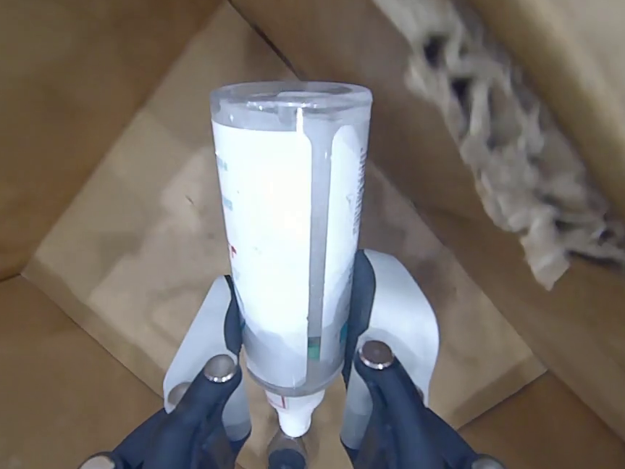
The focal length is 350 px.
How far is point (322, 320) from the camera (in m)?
0.106
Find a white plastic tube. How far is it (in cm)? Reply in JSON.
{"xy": [292, 144], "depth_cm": 7.6}
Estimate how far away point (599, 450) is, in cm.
17.2
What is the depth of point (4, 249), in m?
0.187
